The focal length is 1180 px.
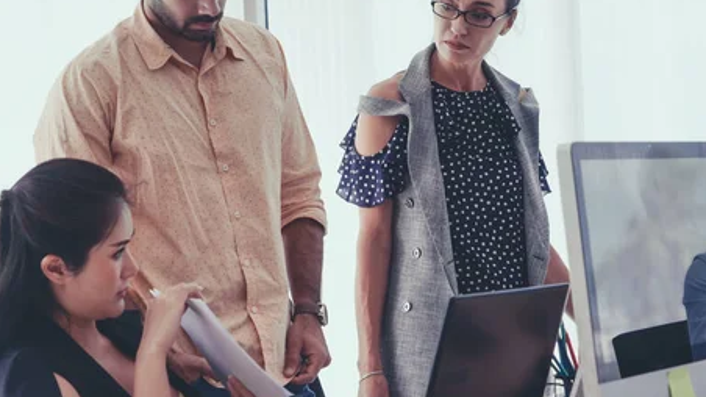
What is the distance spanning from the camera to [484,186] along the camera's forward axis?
2.41 metres

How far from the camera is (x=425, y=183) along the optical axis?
2.36 m

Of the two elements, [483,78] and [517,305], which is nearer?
[517,305]

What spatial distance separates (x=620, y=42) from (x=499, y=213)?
140 cm

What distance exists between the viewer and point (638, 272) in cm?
162

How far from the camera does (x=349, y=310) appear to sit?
4.29 metres

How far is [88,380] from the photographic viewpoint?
1847 millimetres

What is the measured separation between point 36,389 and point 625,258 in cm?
89

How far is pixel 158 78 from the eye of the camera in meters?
2.29

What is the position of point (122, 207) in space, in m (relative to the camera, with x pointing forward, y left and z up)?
(1.99, 0.39, -0.01)

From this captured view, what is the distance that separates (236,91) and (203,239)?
32cm

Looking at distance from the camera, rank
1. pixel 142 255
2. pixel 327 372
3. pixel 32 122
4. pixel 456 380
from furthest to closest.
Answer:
pixel 327 372 → pixel 32 122 → pixel 142 255 → pixel 456 380

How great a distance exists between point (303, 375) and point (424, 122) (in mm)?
561

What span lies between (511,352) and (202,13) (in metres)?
0.90

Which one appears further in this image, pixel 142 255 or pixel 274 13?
pixel 274 13

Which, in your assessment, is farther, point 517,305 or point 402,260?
point 402,260

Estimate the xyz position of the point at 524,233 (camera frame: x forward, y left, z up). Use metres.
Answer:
(2.45, -0.36, -0.07)

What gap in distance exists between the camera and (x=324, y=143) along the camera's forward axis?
14.3 ft

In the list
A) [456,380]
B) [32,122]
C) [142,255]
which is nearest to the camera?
[456,380]

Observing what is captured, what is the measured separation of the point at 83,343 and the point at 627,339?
35.4 inches

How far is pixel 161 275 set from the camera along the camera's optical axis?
2193 millimetres

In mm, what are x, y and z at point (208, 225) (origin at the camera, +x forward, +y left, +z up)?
(2271, 279, -53)

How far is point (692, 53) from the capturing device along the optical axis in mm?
3483
